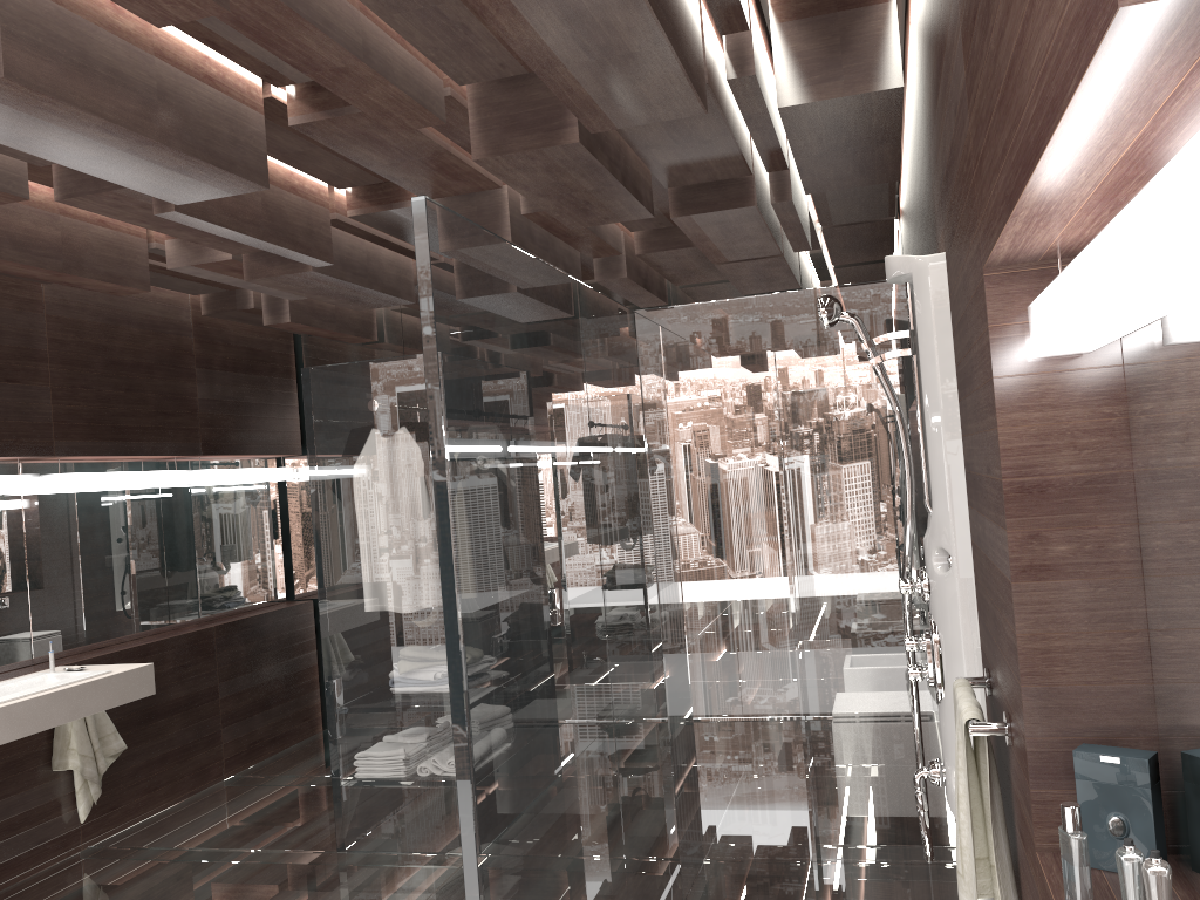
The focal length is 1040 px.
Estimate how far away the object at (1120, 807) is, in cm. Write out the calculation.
Opposite edges: (1101, 745), (1114, 871)
True size ≈ 18.8 cm
Size in pixels = √((1114 - 1101)² + (871 - 745)²) = 127 px
Depth = focal length × true size / size in pixels = 1040 × 18.8 / 127 = 154.0 cm
